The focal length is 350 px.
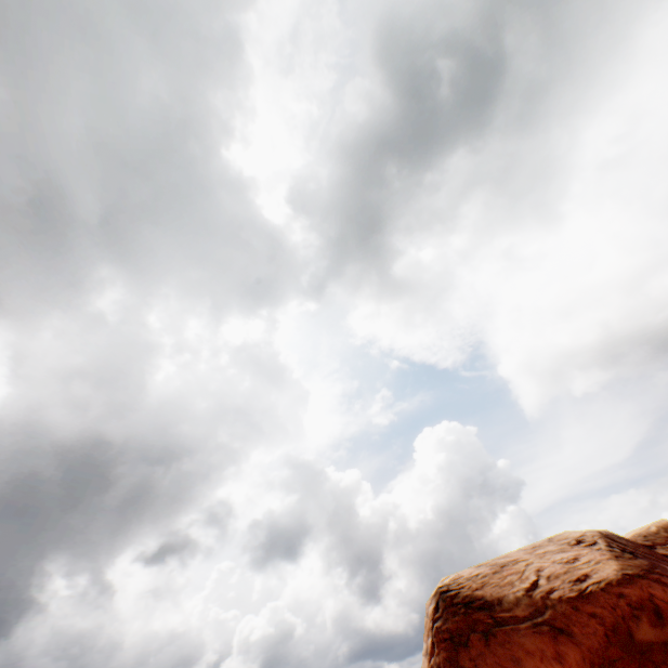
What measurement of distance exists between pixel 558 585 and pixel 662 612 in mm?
3026

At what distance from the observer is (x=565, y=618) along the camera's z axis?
12131 mm

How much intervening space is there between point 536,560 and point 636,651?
4345 millimetres

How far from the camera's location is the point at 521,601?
1328cm

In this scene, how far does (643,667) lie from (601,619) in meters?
1.71

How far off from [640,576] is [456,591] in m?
6.77

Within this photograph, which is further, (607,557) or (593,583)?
(607,557)

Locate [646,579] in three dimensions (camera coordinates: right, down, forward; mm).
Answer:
(11462, 8988, 12541)

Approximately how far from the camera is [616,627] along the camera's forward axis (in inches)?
457

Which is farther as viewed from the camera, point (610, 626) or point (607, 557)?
point (607, 557)

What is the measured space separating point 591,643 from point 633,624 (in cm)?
169

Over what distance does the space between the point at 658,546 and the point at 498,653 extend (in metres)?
12.6

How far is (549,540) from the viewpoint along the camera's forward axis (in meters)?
18.4

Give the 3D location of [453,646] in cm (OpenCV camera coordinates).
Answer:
(463, 1206, 1338)

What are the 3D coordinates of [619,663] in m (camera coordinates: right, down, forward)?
(9.43, 10.83, 11.33)

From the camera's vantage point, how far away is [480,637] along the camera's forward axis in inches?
509

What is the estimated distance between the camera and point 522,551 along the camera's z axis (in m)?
18.0

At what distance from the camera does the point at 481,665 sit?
490 inches

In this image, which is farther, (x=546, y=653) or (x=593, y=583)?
(x=593, y=583)

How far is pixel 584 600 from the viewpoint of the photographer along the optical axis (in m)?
12.4

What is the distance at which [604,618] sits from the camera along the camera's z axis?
462 inches
